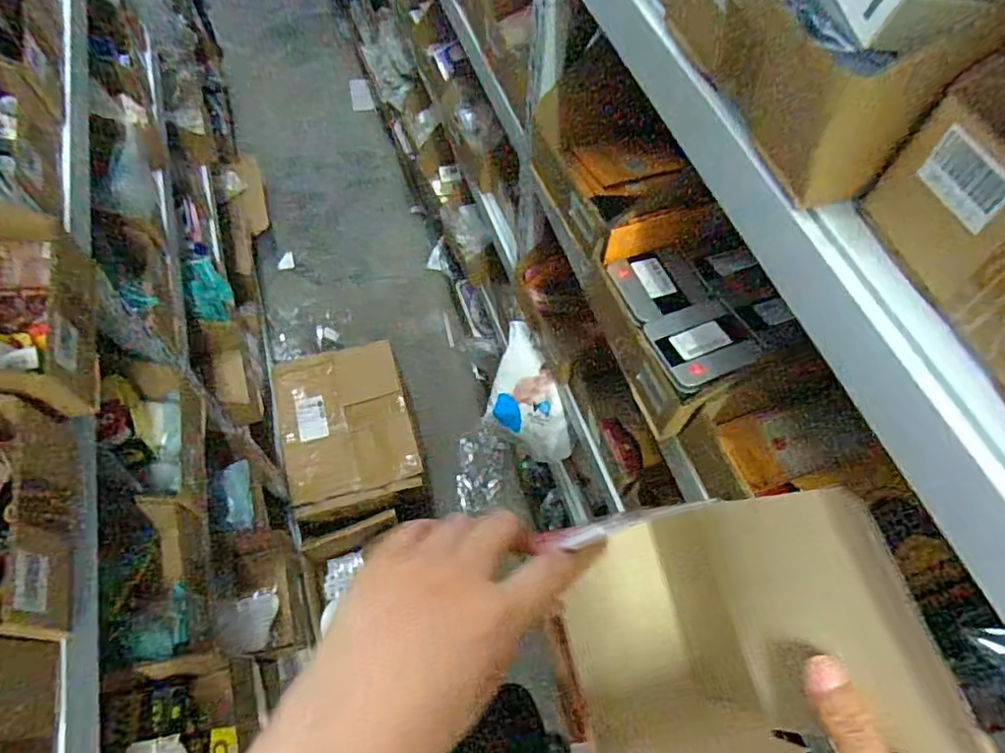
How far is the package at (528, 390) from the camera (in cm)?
109.3
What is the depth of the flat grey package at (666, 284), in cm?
60.4
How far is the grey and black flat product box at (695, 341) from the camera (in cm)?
55.7
